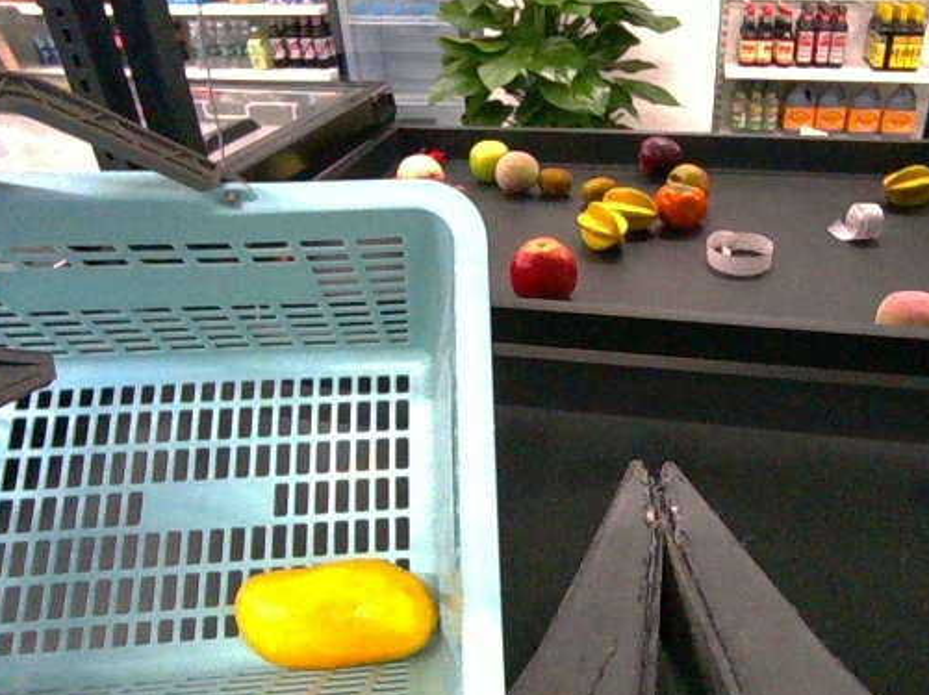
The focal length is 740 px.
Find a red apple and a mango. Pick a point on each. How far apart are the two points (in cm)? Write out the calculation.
Red apple: pixel (546, 267), depth: about 100.3 cm
Mango: pixel (336, 612), depth: about 44.0 cm
Gap in the image plane: about 26.4 cm
Depth gap = 100.3 - 44.0 = 56.3 cm
Total distance = sqrt(gap in the image plane^2 + depth gap^2) = sqrt(26.4^2 + 56.3^2) = 62.2 cm
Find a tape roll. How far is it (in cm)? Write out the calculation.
Location: (738, 251)
Edges: (706, 252), (772, 258)
Span in the image = sqrt((772 - 706)^2 + (258 - 252)^2) = 66 px
True span: about 9.9 cm
Distance from the camera = focal length * true span / span in the image = 740 * 9.9 / 66 = 111.0 cm
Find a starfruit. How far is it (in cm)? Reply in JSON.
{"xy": [907, 186], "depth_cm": 126.8}
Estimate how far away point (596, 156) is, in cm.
153.2
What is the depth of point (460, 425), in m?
0.35
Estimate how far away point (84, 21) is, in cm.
73.6
